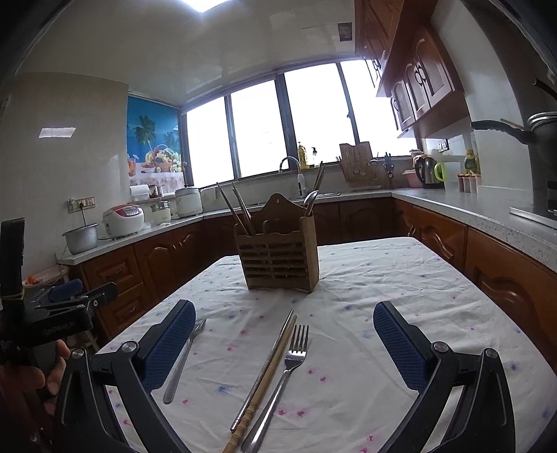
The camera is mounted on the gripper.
1. The spot at pixel (329,284) or the spot at pixel (312,400): which one is farther away from the camera?
The spot at pixel (329,284).
2. Tell me the distance from the viewpoint to the spot at pixel (224,80). Use inches.
It's 74.0 inches away.
3. Find the distance between the spot at pixel (286,139) and the camera. Use inches.
That's 79.5 inches.
4. Please compute the straight-line distance between the spot at pixel (307,259) and the spot at pixel (139,108). Use inches.
roughly 94.6 inches
